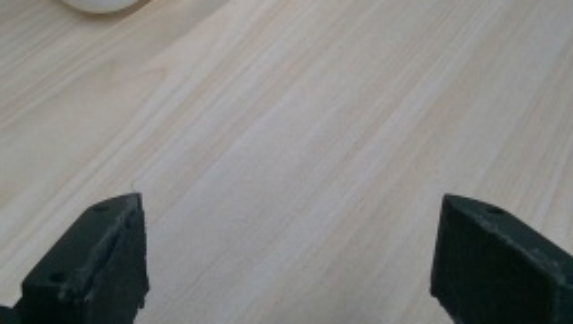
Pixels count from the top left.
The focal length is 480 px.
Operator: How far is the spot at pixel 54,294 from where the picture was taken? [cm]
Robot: 6.4 cm
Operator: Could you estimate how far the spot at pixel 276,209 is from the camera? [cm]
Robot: 16.9 cm
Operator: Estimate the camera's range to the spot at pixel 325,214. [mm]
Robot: 169 mm
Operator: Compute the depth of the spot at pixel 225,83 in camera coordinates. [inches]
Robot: 8.0 in
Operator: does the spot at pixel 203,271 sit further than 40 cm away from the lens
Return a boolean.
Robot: False
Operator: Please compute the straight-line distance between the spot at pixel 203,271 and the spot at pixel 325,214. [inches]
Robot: 1.8 in
